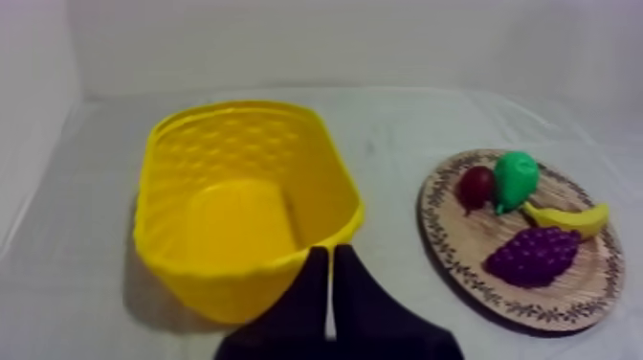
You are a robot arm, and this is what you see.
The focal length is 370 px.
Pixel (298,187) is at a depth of 17.8 inches.
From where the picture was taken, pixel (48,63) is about 18.9 inches away.
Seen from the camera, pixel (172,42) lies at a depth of 23.8 inches.
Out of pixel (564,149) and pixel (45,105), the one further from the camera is pixel (564,149).
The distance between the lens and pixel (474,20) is 25.8 inches.
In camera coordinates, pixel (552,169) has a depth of 21.2 inches.
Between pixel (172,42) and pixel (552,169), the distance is 27.9 inches.
